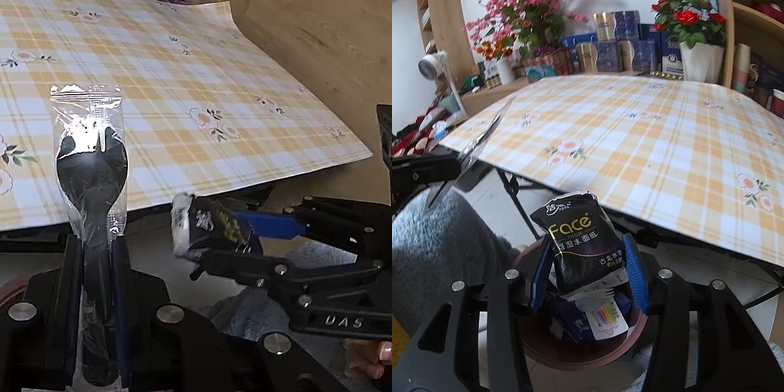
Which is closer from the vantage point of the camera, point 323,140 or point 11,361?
point 11,361

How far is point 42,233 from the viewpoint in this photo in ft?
0.733

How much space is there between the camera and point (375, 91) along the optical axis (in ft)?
2.452

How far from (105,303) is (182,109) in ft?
1.095

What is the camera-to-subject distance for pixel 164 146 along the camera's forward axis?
347 millimetres

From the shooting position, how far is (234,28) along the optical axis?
0.909m

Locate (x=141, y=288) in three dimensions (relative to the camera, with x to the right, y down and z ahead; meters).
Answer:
(-0.014, 0.026, 0.096)

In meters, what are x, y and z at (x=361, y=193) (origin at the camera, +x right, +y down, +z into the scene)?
(0.417, 0.006, 0.806)

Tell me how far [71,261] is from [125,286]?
0.065 ft

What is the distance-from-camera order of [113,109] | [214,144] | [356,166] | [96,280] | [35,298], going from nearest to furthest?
[35,298]
[96,280]
[113,109]
[214,144]
[356,166]

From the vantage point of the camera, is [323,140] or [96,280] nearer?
[96,280]

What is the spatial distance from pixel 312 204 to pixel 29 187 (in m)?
0.210

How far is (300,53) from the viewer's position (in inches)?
34.28

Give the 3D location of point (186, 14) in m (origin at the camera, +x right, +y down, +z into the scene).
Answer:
(-0.002, -0.446, 0.797)

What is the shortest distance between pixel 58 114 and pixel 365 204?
0.221 meters

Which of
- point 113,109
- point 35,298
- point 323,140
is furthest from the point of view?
point 323,140

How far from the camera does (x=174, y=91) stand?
1.454 feet

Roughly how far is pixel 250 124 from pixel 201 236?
1.034 ft

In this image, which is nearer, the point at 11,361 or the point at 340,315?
the point at 11,361

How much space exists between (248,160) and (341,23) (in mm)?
612

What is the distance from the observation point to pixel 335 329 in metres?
0.157

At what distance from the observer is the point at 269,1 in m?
0.897

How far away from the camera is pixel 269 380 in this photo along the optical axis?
65mm
